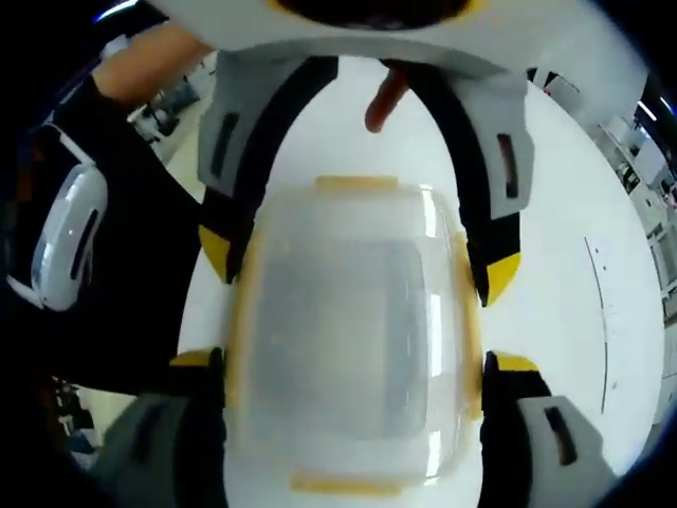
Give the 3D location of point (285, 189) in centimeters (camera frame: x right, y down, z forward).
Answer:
(-8.2, -8.5, 26.6)

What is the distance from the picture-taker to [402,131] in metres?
0.313

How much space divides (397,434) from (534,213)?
324 millimetres

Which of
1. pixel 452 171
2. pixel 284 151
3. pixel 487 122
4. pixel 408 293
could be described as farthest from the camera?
pixel 284 151

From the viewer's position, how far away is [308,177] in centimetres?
27.4

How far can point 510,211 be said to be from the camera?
78 mm

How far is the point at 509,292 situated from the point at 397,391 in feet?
0.501

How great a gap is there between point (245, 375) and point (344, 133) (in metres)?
0.349

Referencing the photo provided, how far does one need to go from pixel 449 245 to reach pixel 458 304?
0.064 m

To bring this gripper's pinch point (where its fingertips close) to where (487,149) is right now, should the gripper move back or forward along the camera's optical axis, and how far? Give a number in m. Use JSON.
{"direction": "back", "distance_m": 0.066}

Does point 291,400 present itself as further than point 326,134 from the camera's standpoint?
No

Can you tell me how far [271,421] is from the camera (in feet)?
0.498

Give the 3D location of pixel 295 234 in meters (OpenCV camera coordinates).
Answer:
(-0.059, -0.025, 0.235)

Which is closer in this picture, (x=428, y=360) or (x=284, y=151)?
(x=428, y=360)

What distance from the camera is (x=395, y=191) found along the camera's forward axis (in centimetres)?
25.5

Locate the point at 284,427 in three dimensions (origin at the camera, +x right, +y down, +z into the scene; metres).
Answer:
(-0.059, 0.152, 0.150)

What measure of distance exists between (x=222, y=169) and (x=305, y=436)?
206 millimetres

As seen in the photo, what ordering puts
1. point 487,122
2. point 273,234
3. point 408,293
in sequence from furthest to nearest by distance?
point 273,234, point 408,293, point 487,122

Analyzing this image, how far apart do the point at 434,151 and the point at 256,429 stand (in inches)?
15.97

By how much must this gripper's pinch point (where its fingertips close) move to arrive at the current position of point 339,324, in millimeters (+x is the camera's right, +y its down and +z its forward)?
(-21, 4, 64)

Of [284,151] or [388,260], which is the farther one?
[284,151]

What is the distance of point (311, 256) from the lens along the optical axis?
0.222 metres

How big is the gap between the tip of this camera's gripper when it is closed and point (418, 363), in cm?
7.4

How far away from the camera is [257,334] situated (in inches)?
7.45

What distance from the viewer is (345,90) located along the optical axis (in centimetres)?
40.4

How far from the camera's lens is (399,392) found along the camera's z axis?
0.162m

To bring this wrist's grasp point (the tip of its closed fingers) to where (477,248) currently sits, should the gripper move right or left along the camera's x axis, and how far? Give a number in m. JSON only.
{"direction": "right", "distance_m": 0.052}
